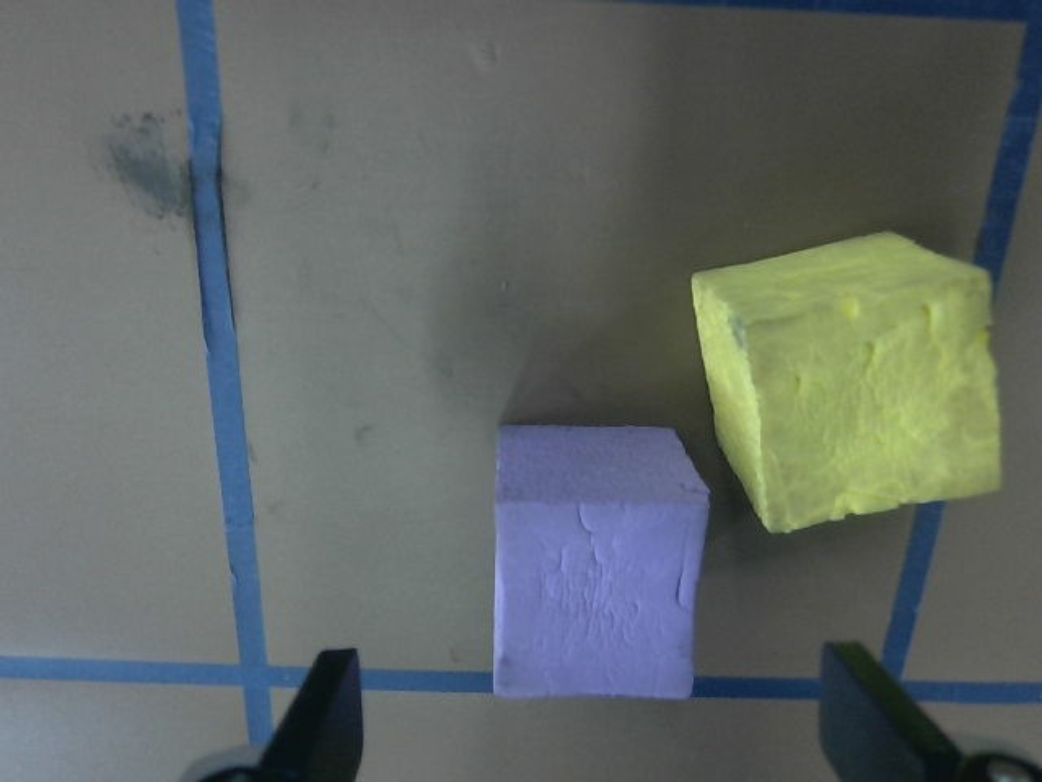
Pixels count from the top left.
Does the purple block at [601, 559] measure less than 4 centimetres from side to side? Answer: nope
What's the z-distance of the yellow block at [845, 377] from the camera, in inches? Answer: It's about 7.3 inches away.
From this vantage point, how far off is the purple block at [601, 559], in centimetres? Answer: Depth: 20.1 centimetres.
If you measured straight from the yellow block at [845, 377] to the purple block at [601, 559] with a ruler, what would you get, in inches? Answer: About 3.1 inches, straight-line.
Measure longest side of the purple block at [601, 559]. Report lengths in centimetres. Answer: Approximately 8.0 centimetres.
